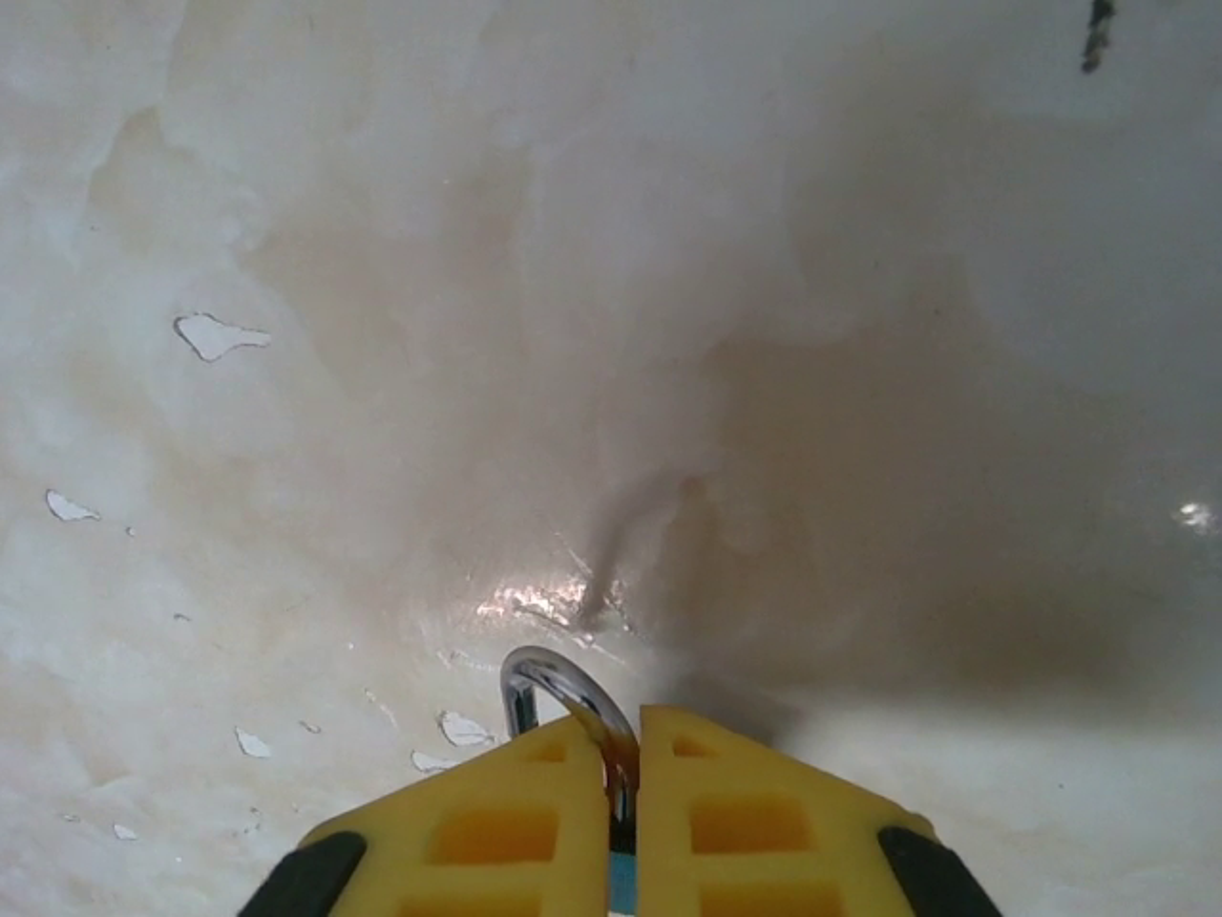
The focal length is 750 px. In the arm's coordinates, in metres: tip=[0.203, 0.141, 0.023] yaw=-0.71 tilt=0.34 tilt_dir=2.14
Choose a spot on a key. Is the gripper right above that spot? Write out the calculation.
Key: at (1098, 31)
Going straight down, the gripper lands at: (649, 679)
Error right in the picture ≈ 0.041 m
Error up in the picture ≈ 0.080 m
Picture right, in the arm's axes = (cos(yaw), sin(yaw)) = (cos(-0.71), sin(-0.71)) = (0.758, -0.652)
Picture up, in the arm's axes = (-sin(yaw), cos(yaw)) = (0.652, 0.758)
Move = error right × picture right + error up × picture up = 0.041 × (0.758, -0.652) + 0.080 × (0.652, 0.758) = (0.083, 0.034) m
New position = tip + move = (0.203, 0.141) + (0.083, 0.034) = (0.286, 0.175) m
Length of the move = √(0.083² + 0.034²) = 0.090 m
Lined up (within 0.02 m)? 0.090 ≥ 0.02, so no
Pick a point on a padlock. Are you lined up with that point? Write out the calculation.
Padlock: at (554, 679)
Going straight down, the gripper lands at: (649, 679)
Error right in the picture ≈ -0.008 m
Error up in the picture ≈ 0.009 m
Picture right, in the arm's axes = (cos(yaw), sin(yaw)) = (cos(-0.71), sin(-0.71)) = (0.758, -0.652)
Picture up, in the arm's axes = (-sin(yaw), cos(yaw)) = (0.652, 0.758)
Move = error right × picture right + error up × picture up = -0.008 × (0.758, -0.652) + 0.009 × (0.652, 0.758) = (0.000, 0.012) m
New position = tip + move = (0.203, 0.141) + (0.000, 0.012) = (0.203, 0.153) m
Length of the move = √(0.000² + 0.012²) = 0.012 m
Lined up (within 0.02 m)? 0.012 < 0.02, so yes
